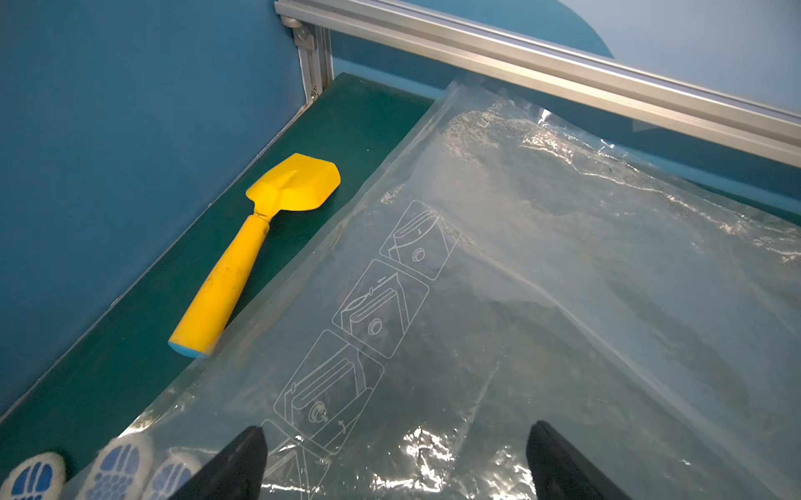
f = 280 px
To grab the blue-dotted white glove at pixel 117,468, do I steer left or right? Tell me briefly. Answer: Left, that's it.
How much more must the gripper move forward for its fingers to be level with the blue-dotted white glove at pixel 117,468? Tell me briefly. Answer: About 2.4 cm, forward only.
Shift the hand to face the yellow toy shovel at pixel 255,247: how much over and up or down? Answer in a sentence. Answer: You'd go 10.5 cm to the left and 0.0 cm up.
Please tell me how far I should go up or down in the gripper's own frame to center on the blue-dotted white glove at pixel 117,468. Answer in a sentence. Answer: I'd say 7.4 cm down.
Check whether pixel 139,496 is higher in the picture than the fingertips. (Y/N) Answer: N.
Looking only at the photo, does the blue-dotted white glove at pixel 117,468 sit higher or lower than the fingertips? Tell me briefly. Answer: The blue-dotted white glove at pixel 117,468 is lower in the photo.
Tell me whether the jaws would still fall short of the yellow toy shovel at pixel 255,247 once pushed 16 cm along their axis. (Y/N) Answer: N
